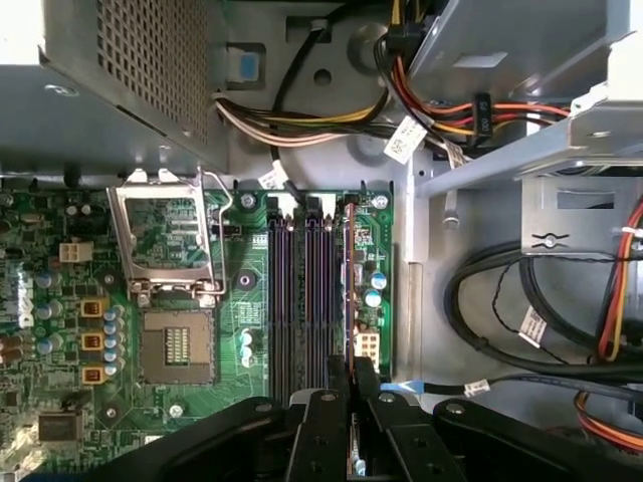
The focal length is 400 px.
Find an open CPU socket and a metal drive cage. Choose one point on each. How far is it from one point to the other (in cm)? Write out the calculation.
Open CPU socket: pixel (177, 345), depth ≈ 21.7 cm
Metal drive cage: pixel (502, 162), depth ≈ 11.4 cm
Gap across the image ≈ 15.4 cm
Depth gap = 21.7 - 11.4 = 10.3 cm
Straight-line distance = sqrt(gap across the image^2 + depth gap^2) = sqrt(15.4^2 + 10.3^2) = 18.5 cm
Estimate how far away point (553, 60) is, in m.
0.158
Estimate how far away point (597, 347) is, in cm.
18.9
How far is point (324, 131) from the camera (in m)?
0.215
